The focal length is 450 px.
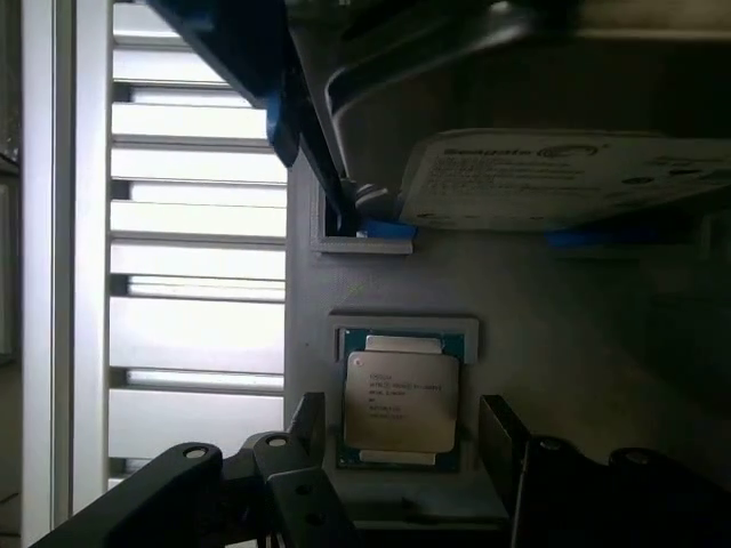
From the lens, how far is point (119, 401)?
0.625 feet

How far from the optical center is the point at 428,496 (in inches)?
7.19

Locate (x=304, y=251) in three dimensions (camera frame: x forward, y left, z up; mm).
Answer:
(179, 24, 11)

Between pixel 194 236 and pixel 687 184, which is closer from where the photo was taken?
pixel 687 184

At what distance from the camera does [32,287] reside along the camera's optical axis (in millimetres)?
188

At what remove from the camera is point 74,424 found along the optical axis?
0.19 meters

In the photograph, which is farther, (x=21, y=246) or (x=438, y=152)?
(x=21, y=246)

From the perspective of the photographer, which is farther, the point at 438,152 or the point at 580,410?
the point at 580,410

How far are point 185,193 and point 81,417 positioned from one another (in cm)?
10.6

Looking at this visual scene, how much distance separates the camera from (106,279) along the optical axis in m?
0.19

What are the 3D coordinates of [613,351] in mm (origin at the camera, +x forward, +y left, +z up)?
(177, -99, -28)

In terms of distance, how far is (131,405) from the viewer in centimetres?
19.1

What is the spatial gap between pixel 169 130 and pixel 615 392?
0.21 meters

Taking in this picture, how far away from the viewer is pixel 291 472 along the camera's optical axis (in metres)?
0.09

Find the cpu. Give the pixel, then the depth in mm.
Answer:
(402, 397), 167 mm

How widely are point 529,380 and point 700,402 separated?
0.224 feet

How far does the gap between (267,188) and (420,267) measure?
0.07 m

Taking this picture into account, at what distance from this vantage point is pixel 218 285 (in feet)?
0.62
